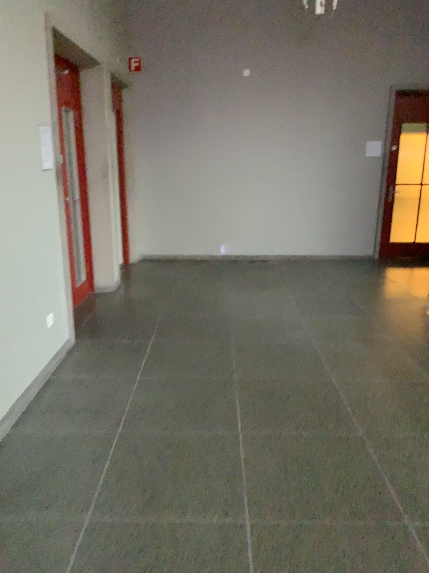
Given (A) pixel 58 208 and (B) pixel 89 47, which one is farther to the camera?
(B) pixel 89 47

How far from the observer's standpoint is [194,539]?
192 cm

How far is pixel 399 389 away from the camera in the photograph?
3.20 m

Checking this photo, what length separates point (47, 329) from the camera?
335 cm

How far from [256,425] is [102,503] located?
1000mm

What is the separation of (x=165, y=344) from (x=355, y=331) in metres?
1.74

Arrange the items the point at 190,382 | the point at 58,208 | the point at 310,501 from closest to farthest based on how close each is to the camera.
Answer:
the point at 310,501, the point at 190,382, the point at 58,208

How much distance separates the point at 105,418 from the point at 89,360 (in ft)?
2.95

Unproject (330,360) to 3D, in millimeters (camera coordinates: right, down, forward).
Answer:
(909, 621, 3670)

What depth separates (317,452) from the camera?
251 cm

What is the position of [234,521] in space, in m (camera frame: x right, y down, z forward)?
(0.09, 1.03, 2.03)

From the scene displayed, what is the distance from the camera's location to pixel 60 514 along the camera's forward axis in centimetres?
205

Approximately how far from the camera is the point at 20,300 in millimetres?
2926

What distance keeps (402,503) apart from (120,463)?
4.44ft

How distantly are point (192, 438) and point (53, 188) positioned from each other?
6.91 feet

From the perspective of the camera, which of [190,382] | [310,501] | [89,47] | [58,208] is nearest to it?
[310,501]

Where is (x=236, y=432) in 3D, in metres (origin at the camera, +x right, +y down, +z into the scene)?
(0.13, 0.86, 2.69)

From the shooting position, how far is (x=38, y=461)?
242cm

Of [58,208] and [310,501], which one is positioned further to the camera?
[58,208]

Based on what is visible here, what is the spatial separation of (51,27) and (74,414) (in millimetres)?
2761

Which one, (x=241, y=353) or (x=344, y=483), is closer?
(x=344, y=483)

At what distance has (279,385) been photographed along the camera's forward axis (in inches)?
129

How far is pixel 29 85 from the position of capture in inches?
120
